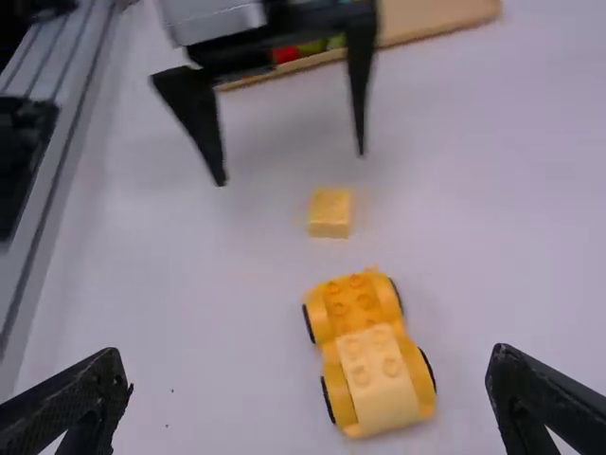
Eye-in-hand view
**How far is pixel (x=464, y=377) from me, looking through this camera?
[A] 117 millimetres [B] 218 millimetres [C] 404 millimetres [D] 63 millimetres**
B

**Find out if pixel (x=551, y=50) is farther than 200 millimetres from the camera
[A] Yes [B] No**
A

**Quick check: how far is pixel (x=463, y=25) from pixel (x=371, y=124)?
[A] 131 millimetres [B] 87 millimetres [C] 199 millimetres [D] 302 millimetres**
C

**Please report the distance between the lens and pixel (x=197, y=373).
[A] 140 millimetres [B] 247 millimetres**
B

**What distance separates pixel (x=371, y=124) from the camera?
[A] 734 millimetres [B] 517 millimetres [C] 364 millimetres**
C

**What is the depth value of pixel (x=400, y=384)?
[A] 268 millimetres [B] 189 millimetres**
B

